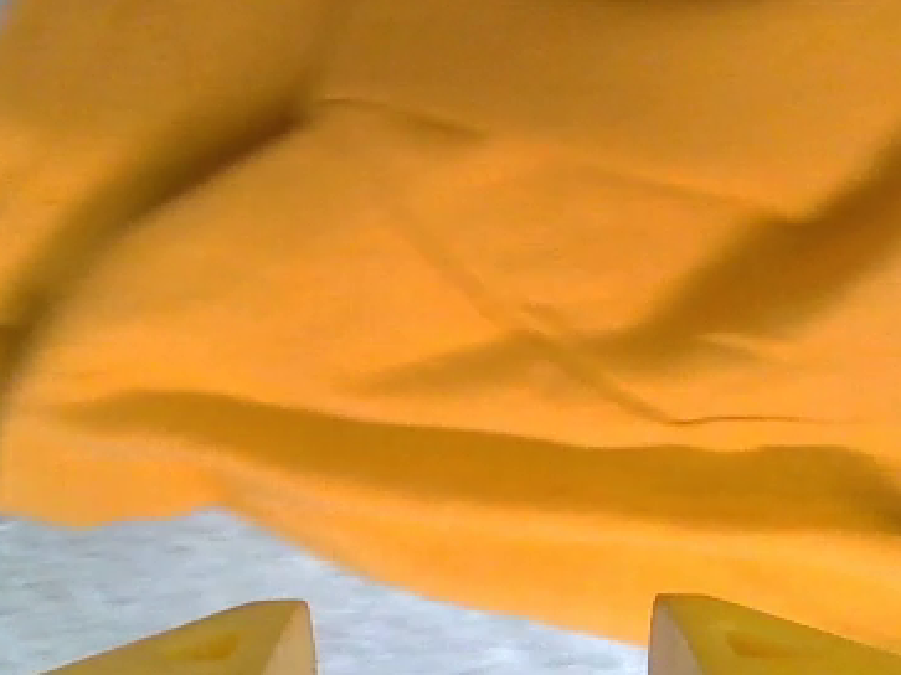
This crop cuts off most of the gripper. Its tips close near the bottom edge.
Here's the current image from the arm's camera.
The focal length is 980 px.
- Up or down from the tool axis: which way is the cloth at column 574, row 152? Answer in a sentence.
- To aim directly at the cloth at column 574, row 152, the end effector must shift, in its own frame, up.
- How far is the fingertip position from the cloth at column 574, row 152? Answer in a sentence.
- Measured at the fingertips, my distance to the cloth at column 574, row 152 is 75 mm.
